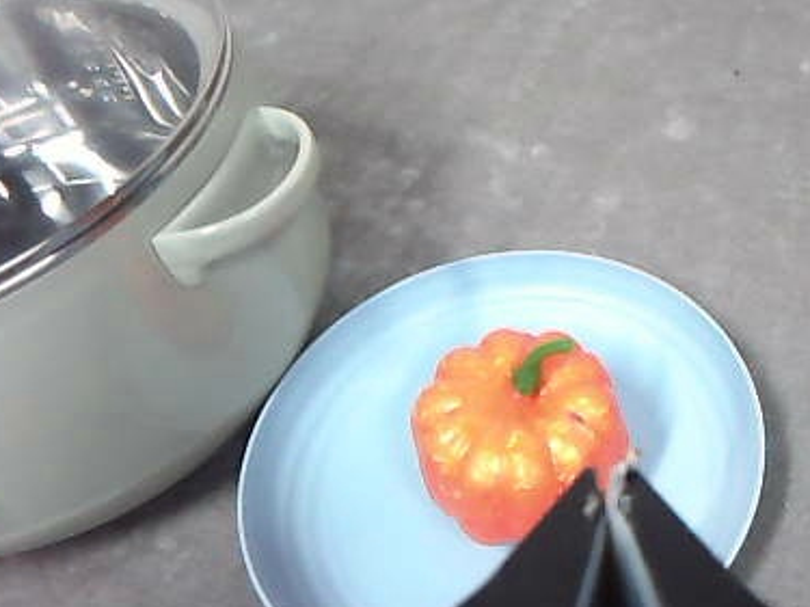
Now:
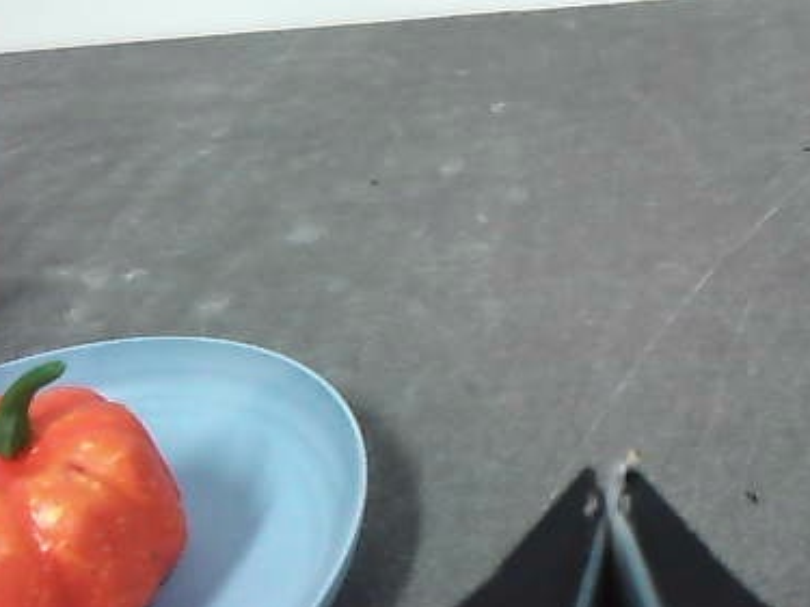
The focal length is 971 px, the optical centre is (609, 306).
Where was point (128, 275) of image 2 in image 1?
[533, 150]
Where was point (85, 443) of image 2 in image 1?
[582, 399]
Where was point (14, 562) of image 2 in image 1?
[542, 485]
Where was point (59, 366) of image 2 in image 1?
[564, 335]
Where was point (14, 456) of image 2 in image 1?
[532, 396]
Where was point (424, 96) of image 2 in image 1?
out of view
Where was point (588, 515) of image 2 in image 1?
on the gripper
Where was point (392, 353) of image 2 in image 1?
[760, 285]
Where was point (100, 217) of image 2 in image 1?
[499, 72]
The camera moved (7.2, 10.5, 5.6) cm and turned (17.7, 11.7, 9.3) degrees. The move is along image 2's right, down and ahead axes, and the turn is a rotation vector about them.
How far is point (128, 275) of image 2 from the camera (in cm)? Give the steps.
In image 1: (533, 150)
Lens distortion: small
With the camera's turn undone = (533, 150) rotated by (-17.7, -11.7, -9.3) degrees = (326, 484)
Shift in y = 484 - 275 = 209 px
Pixels from centre = 484 - 306 = 178 px
Depth = (focal length · move down - pixels from centre · move ahead) / shift = (971 · 10.5 - 178 · 5.6) / 209 = (10195.5 - 996.8) / 209 = 9198.7 / 209 = 44.0 cm
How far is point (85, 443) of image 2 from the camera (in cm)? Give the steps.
In image 1: (582, 399)
Lens distortion: small
With the camera's turn undone = (582, 399) rotated by (-17.7, -11.7, -9.3) degrees = (412, 749)
Shift in x = 412 - 85 = 327 px
Pixels from centre = 412 - 609 = -197 px
Depth = (focal length · move right - pixels from centre · move ahead) / shift = (971 · 7.2 - (-197) · 5.6) / 327 = (6991.2 - (-1103.2)) / 327 = 8094.4 / 327 = 24.8 cm
